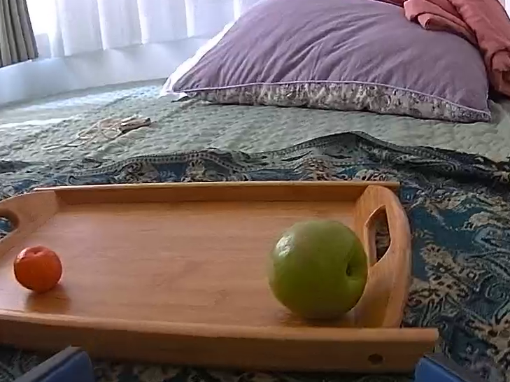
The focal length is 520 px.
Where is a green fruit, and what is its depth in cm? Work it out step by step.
Pixel: (317, 263)
Edge pixels: (270, 269), (367, 269)
Size in the image = 367 - 270 = 97 px
Physical size ≈ 5.5 cm
Distance from the camera = focal length * physical size / size in the image = 520 * 5.5 / 97 = 29.5 cm
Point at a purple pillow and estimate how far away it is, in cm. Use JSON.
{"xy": [329, 51], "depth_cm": 97.2}
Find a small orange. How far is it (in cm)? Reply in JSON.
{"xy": [38, 269], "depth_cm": 34.1}
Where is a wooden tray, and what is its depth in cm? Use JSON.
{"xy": [166, 266], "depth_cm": 38.2}
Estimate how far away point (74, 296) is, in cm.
34.9
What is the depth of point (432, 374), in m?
0.115
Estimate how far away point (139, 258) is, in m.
0.396
